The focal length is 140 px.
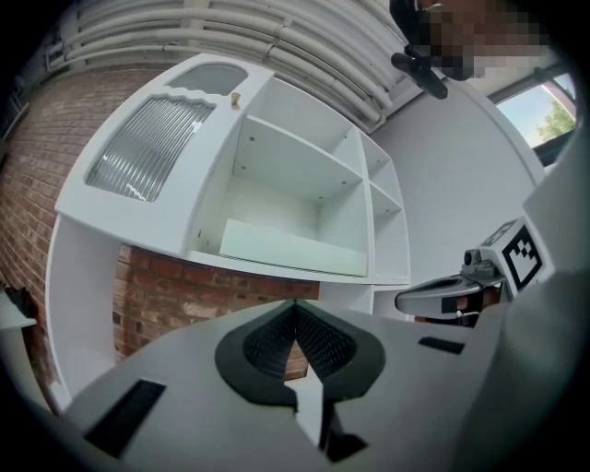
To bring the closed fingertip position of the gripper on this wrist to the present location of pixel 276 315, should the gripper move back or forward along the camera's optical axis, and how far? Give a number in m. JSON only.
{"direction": "back", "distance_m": 0.031}

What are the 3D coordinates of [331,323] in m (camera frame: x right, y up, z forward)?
(0.019, -0.046, 0.064)

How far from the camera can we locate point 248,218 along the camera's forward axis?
1.522 feet

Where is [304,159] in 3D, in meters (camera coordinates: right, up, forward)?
(0.027, 0.216, 0.372)

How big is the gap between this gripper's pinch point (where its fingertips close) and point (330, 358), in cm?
5.3

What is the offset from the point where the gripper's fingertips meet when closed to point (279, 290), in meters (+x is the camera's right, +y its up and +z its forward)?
(-0.070, -0.176, 0.426)

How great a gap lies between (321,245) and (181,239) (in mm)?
235

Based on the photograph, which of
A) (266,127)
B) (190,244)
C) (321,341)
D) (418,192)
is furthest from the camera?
(418,192)

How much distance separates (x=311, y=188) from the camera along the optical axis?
50.6cm

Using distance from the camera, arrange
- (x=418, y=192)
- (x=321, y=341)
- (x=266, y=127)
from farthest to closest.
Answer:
(x=418, y=192) → (x=266, y=127) → (x=321, y=341)

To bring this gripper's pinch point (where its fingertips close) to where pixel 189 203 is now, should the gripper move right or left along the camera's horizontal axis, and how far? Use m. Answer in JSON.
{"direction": "left", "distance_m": 0.154}

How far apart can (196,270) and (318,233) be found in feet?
1.585

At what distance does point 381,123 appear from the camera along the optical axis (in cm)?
93.2

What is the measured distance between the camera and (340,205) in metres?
0.491

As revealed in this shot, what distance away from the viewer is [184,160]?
167mm

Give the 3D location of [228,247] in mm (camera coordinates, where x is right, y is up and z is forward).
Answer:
(-101, -20, 198)

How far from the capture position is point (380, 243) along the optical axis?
0.599 metres

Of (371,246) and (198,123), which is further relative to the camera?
(371,246)

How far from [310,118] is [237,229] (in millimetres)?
602

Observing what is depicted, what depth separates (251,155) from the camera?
0.373 m

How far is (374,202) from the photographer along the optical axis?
0.524 m

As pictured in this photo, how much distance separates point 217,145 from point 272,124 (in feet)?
0.535

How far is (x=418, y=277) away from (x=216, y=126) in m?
1.095

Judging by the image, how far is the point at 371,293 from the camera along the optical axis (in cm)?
32.3

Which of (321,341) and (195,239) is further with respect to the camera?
(195,239)

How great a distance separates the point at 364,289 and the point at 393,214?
0.425m

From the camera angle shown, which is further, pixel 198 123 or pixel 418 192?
pixel 418 192
